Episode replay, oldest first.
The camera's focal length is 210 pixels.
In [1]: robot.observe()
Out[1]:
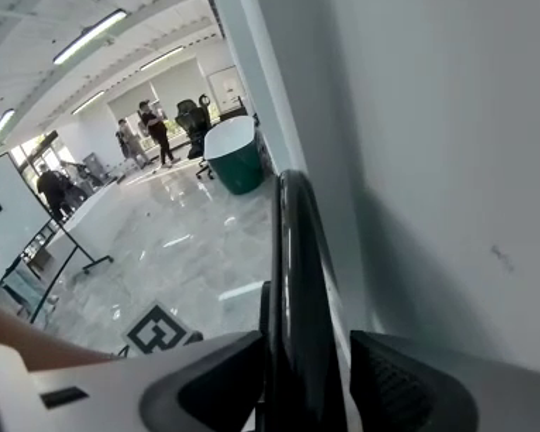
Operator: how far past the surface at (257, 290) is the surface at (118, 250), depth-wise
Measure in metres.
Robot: 1.27 m
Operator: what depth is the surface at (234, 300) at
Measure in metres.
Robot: 1.32 m
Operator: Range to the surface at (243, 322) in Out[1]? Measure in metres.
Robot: 1.16 m
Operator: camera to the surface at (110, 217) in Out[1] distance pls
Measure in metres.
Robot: 3.06 m
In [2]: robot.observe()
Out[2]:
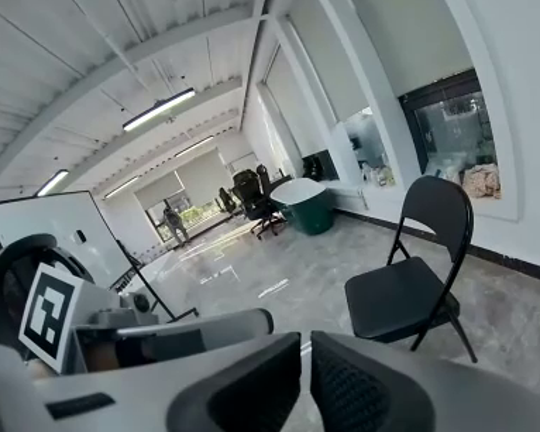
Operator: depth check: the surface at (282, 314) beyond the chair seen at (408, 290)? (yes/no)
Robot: yes
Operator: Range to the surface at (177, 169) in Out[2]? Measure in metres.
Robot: 4.94 m
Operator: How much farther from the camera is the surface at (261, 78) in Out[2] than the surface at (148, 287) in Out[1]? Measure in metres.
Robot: 1.93 m
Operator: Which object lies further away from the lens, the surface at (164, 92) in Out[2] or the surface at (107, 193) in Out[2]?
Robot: the surface at (107, 193) in Out[2]
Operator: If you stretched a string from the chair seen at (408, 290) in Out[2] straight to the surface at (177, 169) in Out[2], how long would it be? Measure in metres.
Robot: 5.22 m
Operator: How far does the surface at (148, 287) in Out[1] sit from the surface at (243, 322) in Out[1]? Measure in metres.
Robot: 1.10 m
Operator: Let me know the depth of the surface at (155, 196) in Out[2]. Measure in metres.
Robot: 4.96 m
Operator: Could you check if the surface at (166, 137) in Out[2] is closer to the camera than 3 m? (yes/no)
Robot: no
